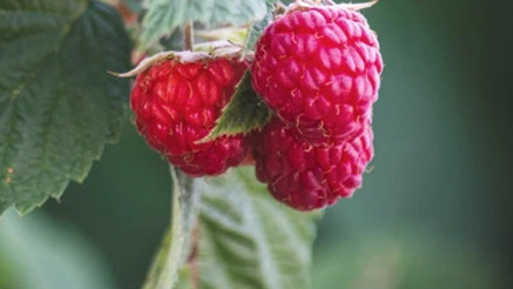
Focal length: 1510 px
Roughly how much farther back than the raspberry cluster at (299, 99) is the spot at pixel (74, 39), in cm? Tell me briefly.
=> That's about 4.0 cm.
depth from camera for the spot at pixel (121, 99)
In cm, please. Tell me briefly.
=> Somewhere near 24.8 cm.
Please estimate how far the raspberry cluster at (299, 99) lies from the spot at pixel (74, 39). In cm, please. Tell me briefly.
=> Roughly 5.4 cm.
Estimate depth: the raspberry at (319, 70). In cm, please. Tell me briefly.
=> 21.8 cm or so.
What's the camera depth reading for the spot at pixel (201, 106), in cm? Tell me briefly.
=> I'd say 22.5 cm.
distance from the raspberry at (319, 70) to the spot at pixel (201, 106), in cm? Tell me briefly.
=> It comes to 1.9 cm.
